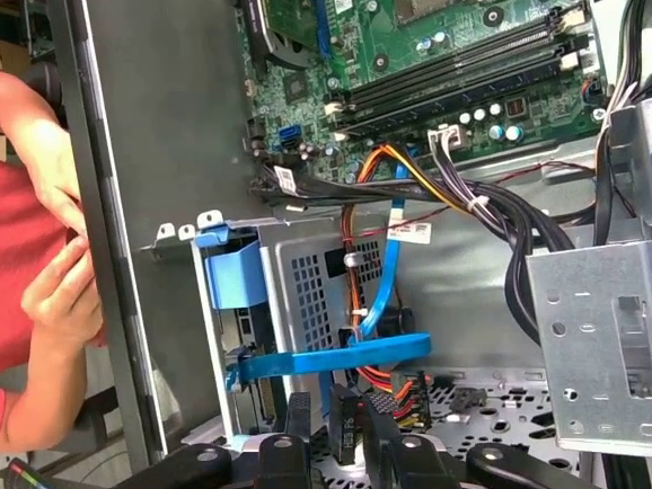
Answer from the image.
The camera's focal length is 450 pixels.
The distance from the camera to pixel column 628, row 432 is 131 millimeters.
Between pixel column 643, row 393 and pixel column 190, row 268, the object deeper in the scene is pixel column 190, row 268.
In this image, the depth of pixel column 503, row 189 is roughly 231 millimeters.
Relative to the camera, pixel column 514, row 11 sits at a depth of 263 millimeters.
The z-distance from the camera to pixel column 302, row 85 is 344 millimeters.
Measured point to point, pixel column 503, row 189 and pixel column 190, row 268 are 200 millimeters apart.
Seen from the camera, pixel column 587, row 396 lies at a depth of 135 millimeters.
